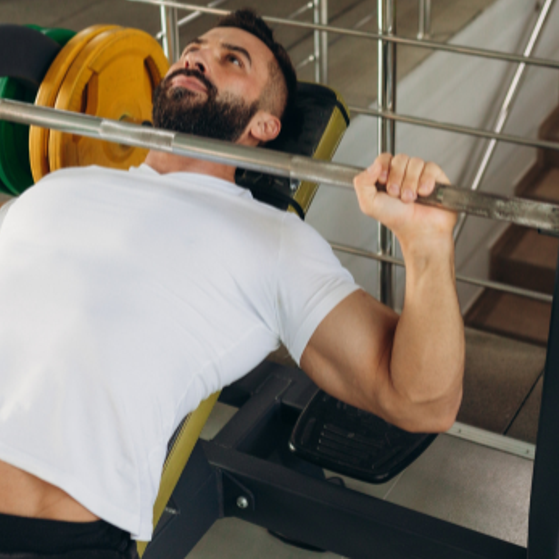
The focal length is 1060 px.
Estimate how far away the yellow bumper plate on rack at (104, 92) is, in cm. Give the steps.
Endpoints: (126, 27), (91, 165)
Actual size ≈ 27.0 cm
Size in pixels = √((126 − 91)² + (165 − 27)²) = 142 px
Distance = focal length × actual size ÷ size in pixels = 1060 × 27.0 ÷ 142 = 201.5 cm
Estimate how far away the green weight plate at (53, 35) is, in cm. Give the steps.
Endpoints: (25, 26), (76, 32)
Actual size ≈ 9.8 cm
Size in pixels = √((76 − 25)² + (32 − 26)²) = 51 px
Distance = focal length × actual size ÷ size in pixels = 1060 × 9.8 ÷ 51 = 203.7 cm
